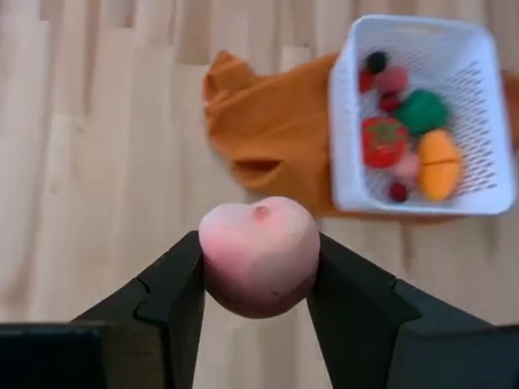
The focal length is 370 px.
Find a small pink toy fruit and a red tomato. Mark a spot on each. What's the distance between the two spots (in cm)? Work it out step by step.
Small pink toy fruit: at (258, 238), depth ≈ 8.9 cm
Red tomato: at (382, 130), depth ≈ 38.2 cm
Gap in the image plane ≈ 16.9 cm
Depth gap = 38.2 − 8.9 = 29.3 cm
Distance = √(gap in the image plane² + depth gap²) = √(16.9² + 29.3²) = 33.8 cm
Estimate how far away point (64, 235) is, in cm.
39.9
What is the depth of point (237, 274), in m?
0.089
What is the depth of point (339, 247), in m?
0.093
